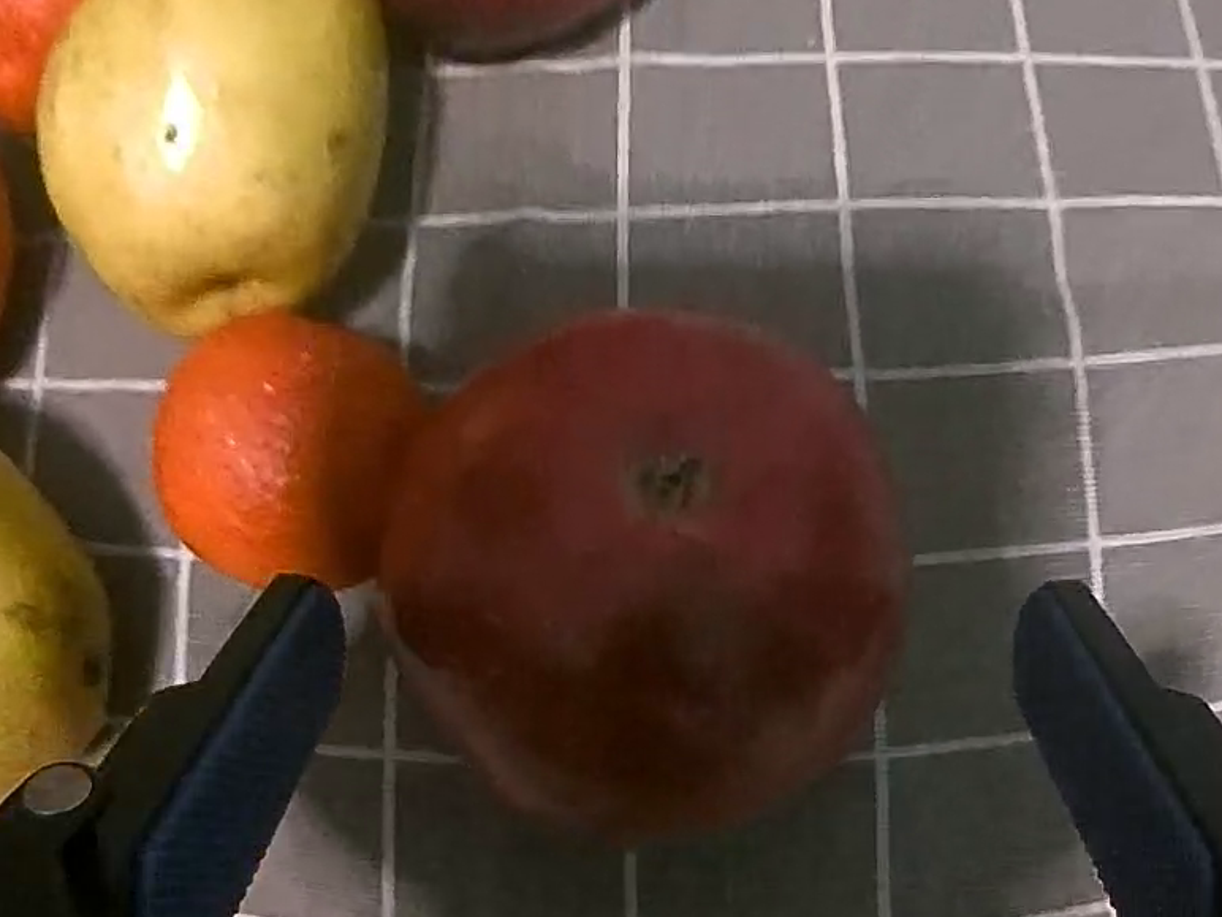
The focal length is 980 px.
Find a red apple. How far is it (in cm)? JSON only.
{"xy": [646, 559], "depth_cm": 9.9}
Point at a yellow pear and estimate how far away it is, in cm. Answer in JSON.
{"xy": [216, 81], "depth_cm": 12.5}
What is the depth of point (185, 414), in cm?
13.1
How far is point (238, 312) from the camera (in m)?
0.142
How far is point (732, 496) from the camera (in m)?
0.104
